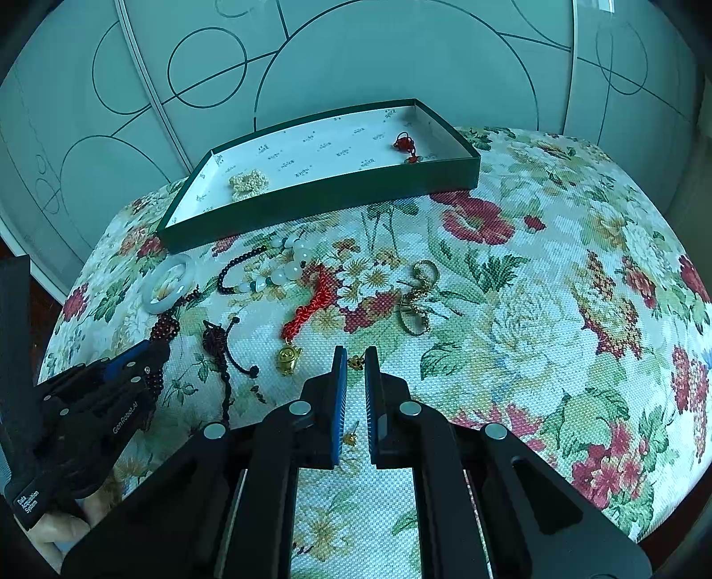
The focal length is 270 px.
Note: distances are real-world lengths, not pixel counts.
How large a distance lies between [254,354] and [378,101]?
38.9 cm

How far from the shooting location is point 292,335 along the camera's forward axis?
0.552 ft

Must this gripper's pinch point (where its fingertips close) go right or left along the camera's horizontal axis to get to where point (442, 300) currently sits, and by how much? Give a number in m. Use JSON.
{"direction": "right", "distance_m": 0.054}

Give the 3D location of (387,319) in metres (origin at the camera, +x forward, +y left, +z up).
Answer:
(0.169, -0.019, -0.020)

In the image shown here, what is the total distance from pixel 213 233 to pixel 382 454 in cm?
25.2

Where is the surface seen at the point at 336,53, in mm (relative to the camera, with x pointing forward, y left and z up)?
(288, 28, 336)

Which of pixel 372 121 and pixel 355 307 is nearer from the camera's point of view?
pixel 355 307

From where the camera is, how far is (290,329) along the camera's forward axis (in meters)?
0.170

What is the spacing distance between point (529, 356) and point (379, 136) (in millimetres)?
319

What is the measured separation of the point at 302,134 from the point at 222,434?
40.4cm

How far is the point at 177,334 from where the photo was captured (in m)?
0.189

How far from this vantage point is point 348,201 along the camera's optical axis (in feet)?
0.774

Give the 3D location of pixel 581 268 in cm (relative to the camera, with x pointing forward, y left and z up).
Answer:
(16.4, -17.9, 1.5)

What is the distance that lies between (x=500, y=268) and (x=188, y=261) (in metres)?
0.267

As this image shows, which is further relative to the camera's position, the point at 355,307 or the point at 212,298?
the point at 212,298

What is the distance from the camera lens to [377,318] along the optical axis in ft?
0.561

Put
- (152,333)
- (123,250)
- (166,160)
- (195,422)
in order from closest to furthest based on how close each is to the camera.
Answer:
1. (195,422)
2. (152,333)
3. (123,250)
4. (166,160)

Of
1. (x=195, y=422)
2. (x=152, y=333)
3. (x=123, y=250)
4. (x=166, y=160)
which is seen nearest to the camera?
(x=195, y=422)

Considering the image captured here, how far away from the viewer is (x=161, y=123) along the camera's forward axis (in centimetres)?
33.9

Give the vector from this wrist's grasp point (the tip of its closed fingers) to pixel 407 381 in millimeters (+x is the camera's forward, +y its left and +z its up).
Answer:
(14, -27, -15)

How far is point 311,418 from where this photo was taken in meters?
0.076

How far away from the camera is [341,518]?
102 millimetres

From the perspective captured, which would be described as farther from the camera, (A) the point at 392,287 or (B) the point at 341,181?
(B) the point at 341,181

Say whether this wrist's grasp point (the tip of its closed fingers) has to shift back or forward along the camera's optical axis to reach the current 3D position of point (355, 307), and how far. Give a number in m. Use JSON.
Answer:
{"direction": "forward", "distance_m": 0.049}

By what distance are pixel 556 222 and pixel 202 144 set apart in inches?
21.29

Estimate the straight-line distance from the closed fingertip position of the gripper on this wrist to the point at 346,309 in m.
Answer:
0.055

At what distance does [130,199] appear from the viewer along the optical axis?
460mm
